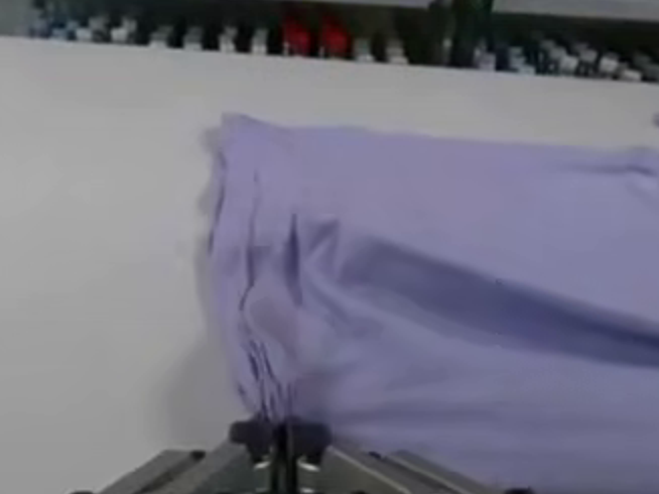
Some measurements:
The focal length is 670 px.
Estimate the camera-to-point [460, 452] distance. Somewhere near 27.1 centimetres.
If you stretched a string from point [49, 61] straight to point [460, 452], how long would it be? My estimate is 46.2 centimetres.
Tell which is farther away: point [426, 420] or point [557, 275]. That would be point [557, 275].
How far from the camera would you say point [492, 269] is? Around 34.2 centimetres.
